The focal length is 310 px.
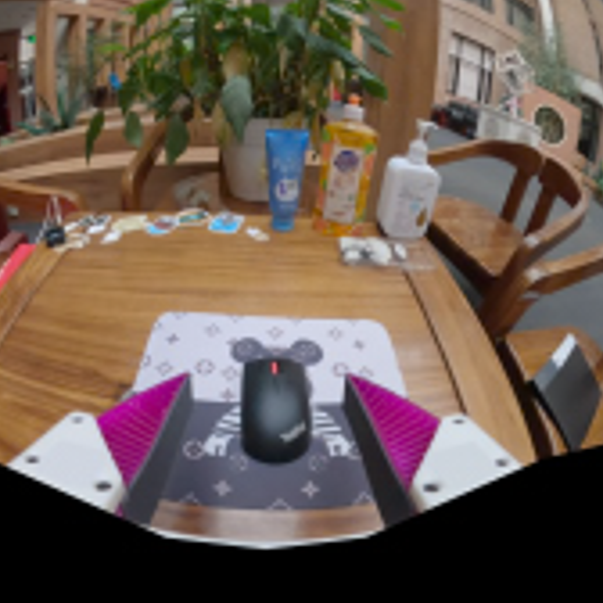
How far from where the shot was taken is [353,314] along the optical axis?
1.206ft

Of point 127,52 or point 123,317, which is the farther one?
point 127,52

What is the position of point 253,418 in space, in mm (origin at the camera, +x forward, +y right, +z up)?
(228, -35, -90)

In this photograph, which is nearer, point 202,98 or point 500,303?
point 500,303

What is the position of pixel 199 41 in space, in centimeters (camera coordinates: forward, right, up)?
(57.8, -25.2, 67.9)

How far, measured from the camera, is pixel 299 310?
0.363 metres

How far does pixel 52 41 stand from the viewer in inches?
89.78

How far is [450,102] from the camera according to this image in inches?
215.48

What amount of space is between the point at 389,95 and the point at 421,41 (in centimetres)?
36.5

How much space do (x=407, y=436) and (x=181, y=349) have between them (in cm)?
24.9

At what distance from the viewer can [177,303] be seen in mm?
347

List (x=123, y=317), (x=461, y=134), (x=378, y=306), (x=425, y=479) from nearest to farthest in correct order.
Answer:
(x=425, y=479) → (x=123, y=317) → (x=378, y=306) → (x=461, y=134)

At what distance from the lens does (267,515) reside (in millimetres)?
193

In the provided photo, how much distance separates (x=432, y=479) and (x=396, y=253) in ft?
1.360

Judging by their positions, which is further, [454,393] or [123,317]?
[123,317]

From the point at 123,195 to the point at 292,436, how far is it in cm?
76.7

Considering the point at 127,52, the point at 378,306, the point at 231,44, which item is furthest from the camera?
the point at 127,52

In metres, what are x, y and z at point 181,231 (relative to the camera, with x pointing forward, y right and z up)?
(0.466, -0.191, 0.110)

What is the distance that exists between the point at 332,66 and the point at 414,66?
782mm

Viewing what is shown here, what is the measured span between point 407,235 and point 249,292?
0.293 metres

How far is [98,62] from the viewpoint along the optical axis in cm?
334.3

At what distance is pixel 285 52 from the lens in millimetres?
575

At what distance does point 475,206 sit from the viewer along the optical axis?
1165 millimetres
